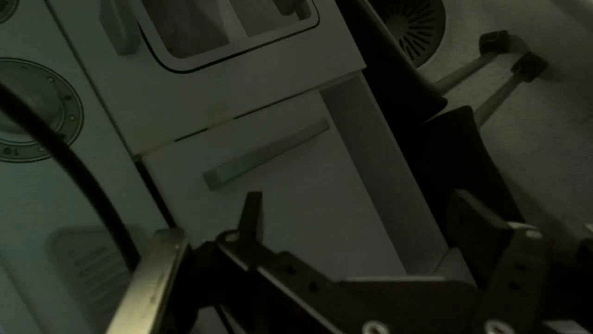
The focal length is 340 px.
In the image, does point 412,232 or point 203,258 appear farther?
point 412,232

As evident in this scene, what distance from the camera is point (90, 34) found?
0.644 feet

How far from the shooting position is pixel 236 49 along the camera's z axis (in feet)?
0.86

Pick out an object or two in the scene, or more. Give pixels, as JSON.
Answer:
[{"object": "cabinet", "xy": [301, 199]}, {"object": "handle", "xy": [268, 153]}]

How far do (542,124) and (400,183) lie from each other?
1.941ft

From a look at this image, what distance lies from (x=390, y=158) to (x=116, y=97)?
10.28 inches

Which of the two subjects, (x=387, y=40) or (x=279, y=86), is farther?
(x=387, y=40)

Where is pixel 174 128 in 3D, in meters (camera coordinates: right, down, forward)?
(-0.078, -0.025, 0.219)

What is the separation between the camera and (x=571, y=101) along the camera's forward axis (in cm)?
70.2

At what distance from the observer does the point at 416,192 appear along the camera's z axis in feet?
1.20

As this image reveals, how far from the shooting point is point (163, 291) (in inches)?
3.47

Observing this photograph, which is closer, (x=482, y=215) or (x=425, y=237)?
(x=482, y=215)

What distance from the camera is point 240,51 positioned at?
10.45 inches

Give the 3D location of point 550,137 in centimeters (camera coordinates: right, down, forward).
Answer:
(55.8, -6.6, 74.8)

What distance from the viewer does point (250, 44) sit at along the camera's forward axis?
0.898 ft

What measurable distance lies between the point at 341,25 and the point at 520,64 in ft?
1.82

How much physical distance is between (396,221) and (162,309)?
12.20 inches

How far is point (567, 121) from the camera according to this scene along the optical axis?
2.356 feet
